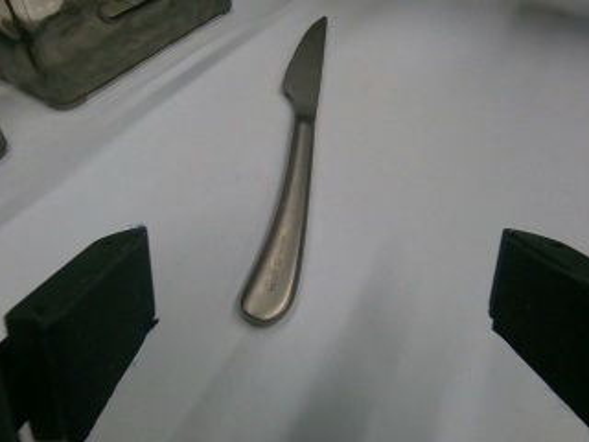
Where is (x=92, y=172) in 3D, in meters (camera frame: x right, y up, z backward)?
(-0.089, 0.021, -0.173)

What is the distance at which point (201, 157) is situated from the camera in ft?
0.613

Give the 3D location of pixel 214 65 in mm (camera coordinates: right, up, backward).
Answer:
(-47, 91, -233)

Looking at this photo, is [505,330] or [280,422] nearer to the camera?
[505,330]

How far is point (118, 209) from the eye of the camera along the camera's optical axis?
163 mm

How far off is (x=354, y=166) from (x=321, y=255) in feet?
0.183

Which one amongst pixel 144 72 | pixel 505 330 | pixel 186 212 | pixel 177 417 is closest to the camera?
pixel 505 330

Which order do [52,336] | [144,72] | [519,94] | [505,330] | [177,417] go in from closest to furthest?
[52,336]
[505,330]
[177,417]
[144,72]
[519,94]

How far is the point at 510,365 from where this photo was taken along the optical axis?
144mm

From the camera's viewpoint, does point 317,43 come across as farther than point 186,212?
Yes

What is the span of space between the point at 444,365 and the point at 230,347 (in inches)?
2.95

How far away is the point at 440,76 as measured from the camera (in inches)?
10.13

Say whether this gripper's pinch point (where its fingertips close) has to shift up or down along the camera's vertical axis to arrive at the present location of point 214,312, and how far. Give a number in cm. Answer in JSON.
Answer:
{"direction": "down", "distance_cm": 2.5}

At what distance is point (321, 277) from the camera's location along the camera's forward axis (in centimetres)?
15.6

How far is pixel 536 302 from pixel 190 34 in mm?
245

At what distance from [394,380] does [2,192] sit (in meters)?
0.169

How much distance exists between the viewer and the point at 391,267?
0.535 ft

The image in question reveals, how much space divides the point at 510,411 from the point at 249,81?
0.647 ft

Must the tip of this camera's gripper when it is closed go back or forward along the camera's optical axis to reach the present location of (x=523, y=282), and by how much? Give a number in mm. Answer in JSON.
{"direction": "back", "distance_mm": 31}

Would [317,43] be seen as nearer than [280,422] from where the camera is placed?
No

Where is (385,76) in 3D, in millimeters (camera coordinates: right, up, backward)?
(57, 90, -249)

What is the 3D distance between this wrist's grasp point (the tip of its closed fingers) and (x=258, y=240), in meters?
0.054

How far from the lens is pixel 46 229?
0.502 feet

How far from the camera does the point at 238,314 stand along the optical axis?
0.142 m

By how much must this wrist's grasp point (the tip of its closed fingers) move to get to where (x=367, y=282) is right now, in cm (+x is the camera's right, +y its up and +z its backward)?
(2.1, -1.7, -4.4)

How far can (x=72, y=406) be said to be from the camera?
0.208 ft

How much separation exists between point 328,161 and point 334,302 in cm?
7.6
